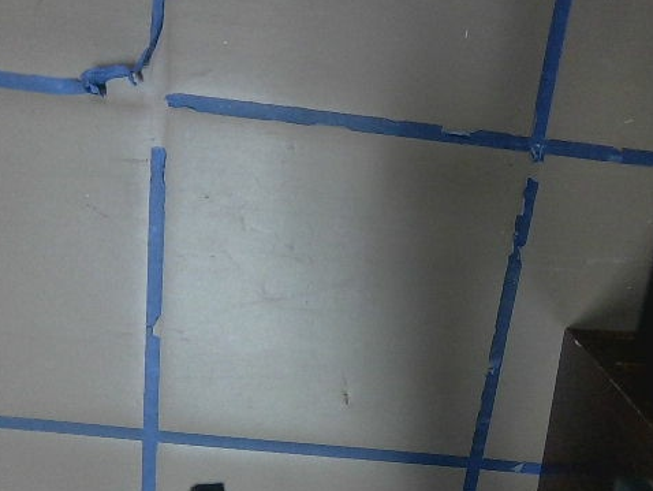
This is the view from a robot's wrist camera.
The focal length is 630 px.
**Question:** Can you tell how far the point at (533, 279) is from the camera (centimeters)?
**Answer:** 42.3 centimeters

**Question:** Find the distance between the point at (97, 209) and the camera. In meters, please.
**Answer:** 0.421 meters

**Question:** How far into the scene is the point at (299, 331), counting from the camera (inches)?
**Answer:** 17.2 inches

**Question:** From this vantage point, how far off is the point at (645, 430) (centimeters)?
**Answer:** 31.3 centimeters

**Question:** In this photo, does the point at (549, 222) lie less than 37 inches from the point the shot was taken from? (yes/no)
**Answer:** Yes

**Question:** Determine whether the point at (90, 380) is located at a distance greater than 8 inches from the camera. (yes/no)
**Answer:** Yes

